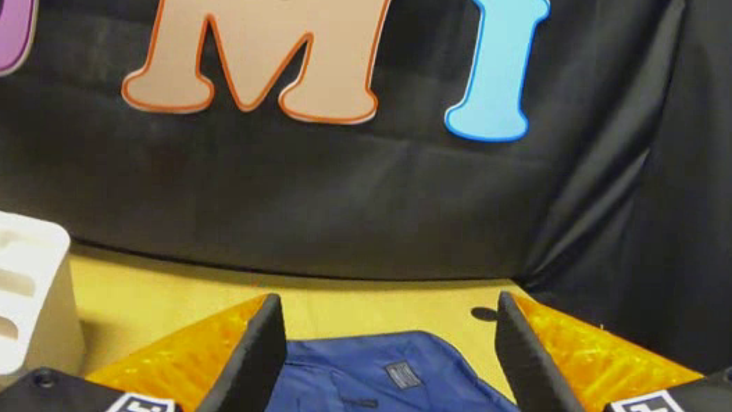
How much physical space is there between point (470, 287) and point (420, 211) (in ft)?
0.827

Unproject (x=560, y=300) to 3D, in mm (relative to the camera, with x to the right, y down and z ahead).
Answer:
(438, 268, 956)

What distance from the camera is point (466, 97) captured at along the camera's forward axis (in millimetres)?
638

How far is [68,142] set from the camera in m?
0.491

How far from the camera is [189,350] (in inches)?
4.49

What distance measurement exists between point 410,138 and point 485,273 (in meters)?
0.381

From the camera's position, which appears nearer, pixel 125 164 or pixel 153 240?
pixel 125 164

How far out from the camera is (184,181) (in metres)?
0.569

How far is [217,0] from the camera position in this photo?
0.448 m

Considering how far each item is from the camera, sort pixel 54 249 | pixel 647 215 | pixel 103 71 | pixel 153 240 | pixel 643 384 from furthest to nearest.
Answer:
1. pixel 647 215
2. pixel 153 240
3. pixel 103 71
4. pixel 54 249
5. pixel 643 384

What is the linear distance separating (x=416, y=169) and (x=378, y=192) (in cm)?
6.8

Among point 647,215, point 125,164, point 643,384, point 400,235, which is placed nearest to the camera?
point 643,384

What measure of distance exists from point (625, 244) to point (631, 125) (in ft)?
1.163

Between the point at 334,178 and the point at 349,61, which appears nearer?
the point at 349,61

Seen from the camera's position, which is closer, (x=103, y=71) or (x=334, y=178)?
(x=103, y=71)

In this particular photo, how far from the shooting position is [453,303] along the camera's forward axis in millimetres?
780

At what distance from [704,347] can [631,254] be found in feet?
1.098

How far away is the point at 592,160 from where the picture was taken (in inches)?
31.25

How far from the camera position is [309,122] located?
0.578 metres

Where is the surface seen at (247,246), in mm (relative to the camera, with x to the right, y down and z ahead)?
(-177, 74, 660)

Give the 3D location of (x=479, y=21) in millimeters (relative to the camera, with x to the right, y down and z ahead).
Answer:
(169, -304, 590)

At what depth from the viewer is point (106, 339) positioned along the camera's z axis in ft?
1.563

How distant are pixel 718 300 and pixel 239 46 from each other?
3.411 ft
